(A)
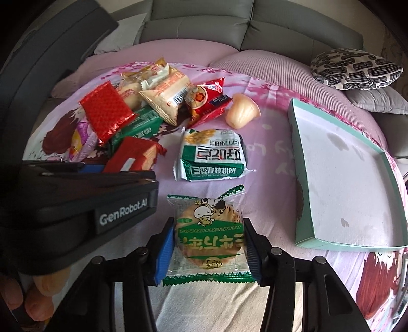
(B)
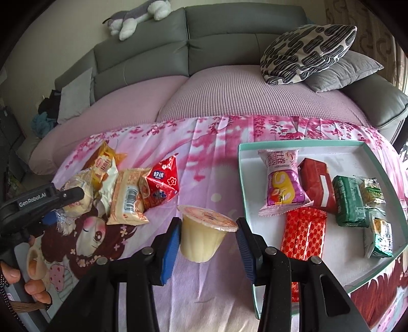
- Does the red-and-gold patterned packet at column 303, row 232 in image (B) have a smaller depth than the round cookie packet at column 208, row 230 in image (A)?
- no
